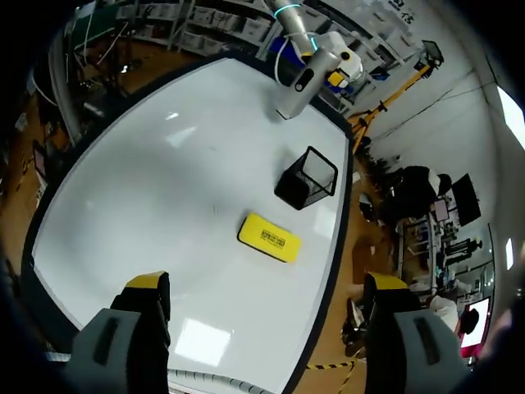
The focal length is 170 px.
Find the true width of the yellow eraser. 5.1 centimetres.
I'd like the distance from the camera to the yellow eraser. 28.1 centimetres.
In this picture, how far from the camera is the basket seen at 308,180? 29.0 centimetres.
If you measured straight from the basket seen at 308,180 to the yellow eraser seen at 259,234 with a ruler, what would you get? 12.3 centimetres.
